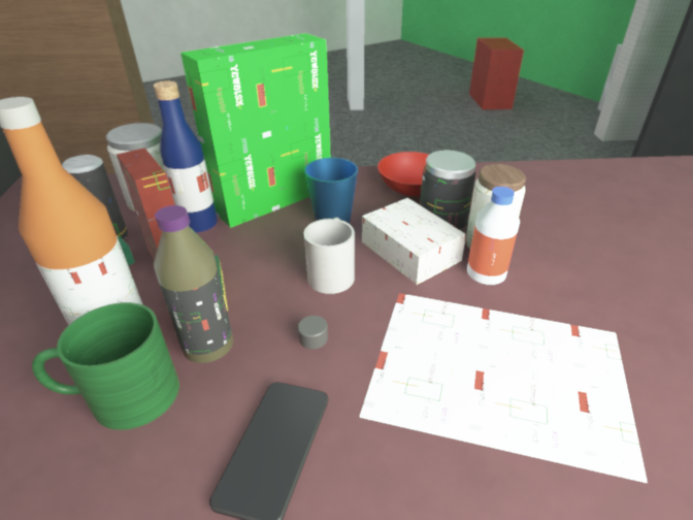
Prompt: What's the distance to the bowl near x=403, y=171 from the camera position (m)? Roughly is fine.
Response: 0.95 m

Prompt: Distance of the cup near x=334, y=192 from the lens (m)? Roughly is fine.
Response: 0.75 m

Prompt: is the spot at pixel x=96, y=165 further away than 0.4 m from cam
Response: yes

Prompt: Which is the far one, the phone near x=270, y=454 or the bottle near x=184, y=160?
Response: the bottle

